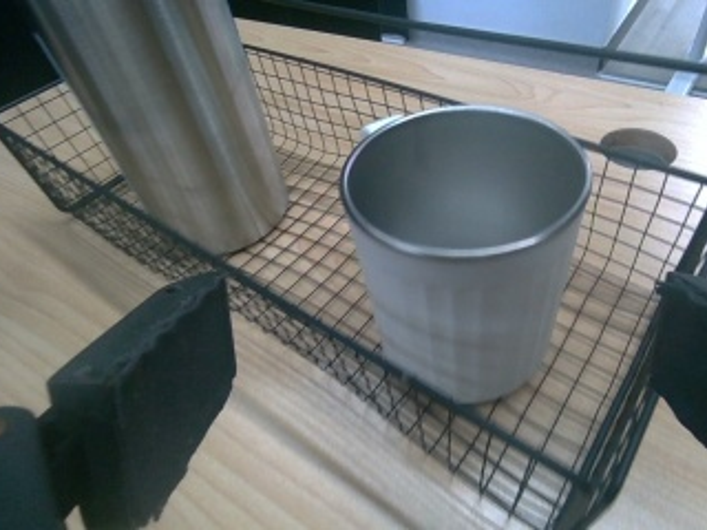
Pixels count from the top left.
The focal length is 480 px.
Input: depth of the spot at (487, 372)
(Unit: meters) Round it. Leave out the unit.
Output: 0.18
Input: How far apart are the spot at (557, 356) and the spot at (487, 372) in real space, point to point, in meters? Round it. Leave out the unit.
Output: 0.06
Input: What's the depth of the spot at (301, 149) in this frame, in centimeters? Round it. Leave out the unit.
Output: 38
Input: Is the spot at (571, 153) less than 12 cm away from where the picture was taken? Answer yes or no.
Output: No.
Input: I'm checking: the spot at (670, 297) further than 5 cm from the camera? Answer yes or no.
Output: Yes.
